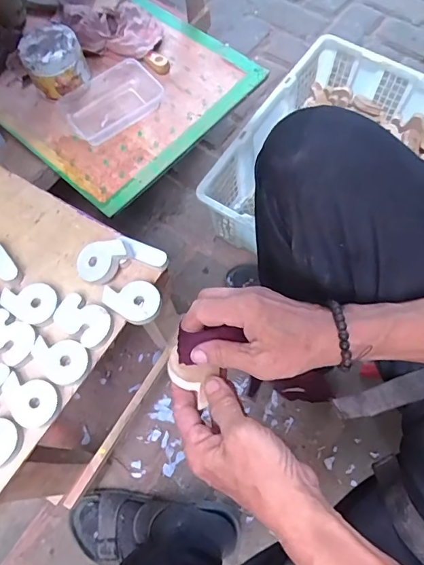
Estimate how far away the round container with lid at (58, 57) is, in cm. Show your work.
Edges: (36, 28), (72, 91)
True size ≈ 13.1 cm
Apparent size = √((72 − 36)² + (91 − 28)²) = 73 px
Focal length ≈ 440 px
Distance from the camera = focal length × true size / apparent size = 440 × 13.1 / 73 = 79.0 cm
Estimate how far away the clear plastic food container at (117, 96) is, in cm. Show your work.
Edges: (71, 128), (155, 77)
True size ≈ 17.4 cm
Apparent size = √((155 − 71)² + (128 − 77)²) = 98 px
Distance from the camera = focal length × true size / apparent size = 440 × 17.4 / 98 = 78.1 cm
